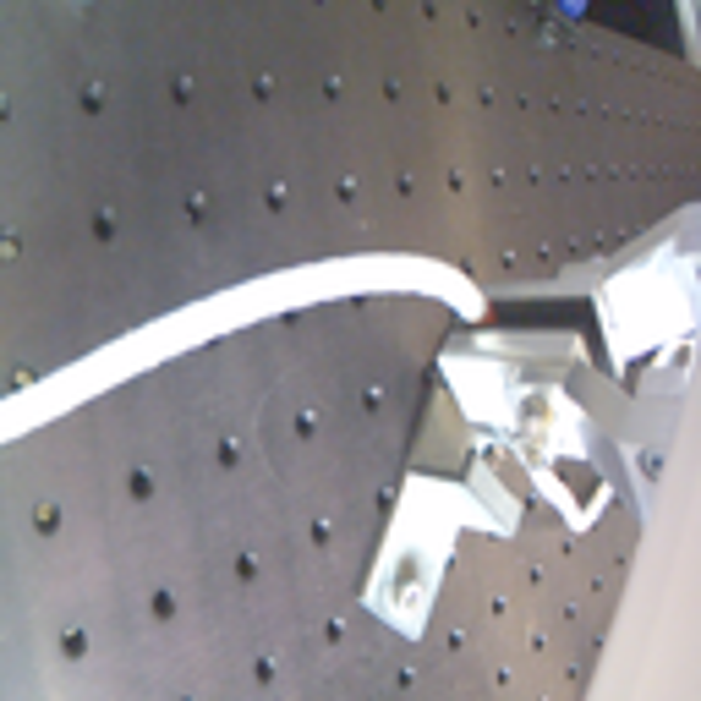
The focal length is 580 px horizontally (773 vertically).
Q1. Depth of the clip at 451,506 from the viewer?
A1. 187 mm.

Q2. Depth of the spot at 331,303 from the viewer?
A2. 173 mm.

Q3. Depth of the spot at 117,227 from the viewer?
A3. 136 mm.

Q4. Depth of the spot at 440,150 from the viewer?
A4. 202 mm.

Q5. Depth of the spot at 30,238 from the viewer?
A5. 124 mm.

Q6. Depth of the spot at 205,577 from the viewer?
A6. 148 mm.

